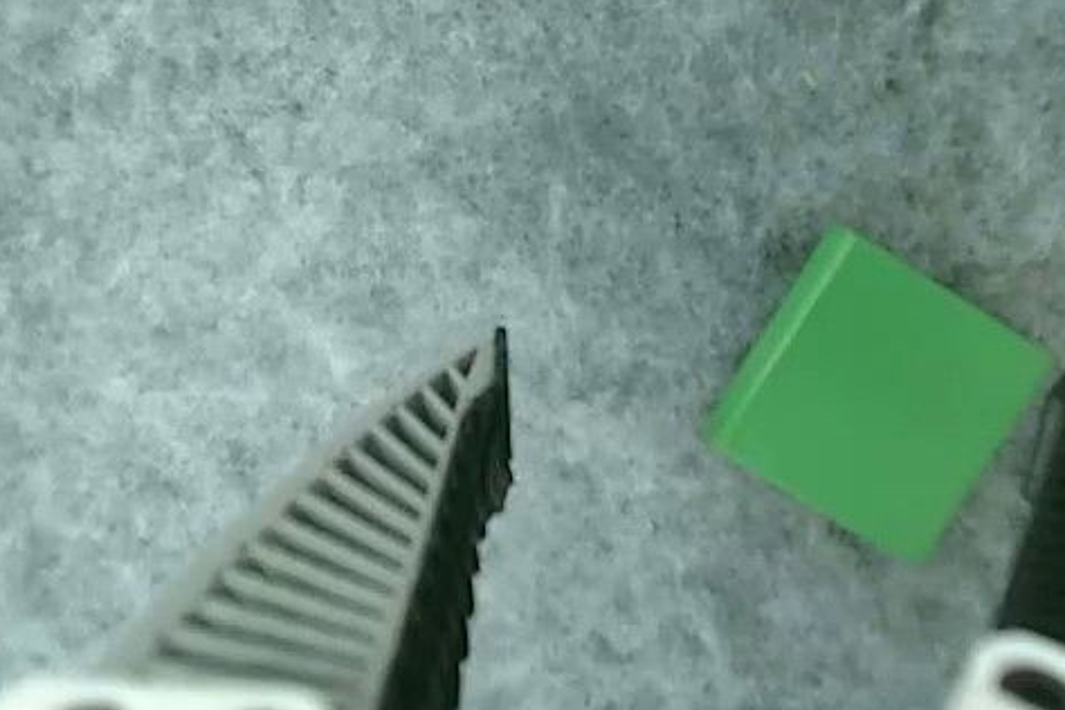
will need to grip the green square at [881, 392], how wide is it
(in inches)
1.3 inches.
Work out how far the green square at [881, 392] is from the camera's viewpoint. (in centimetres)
13.1 centimetres.
